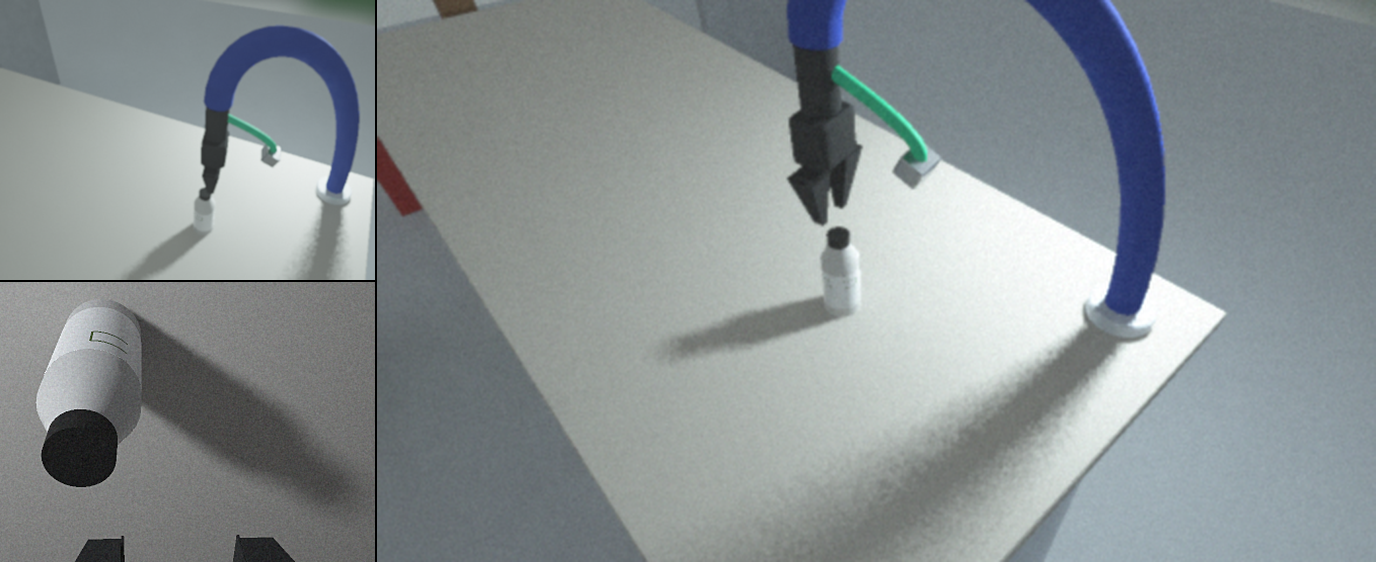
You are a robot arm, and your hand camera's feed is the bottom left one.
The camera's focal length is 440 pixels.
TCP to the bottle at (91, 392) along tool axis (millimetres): 83
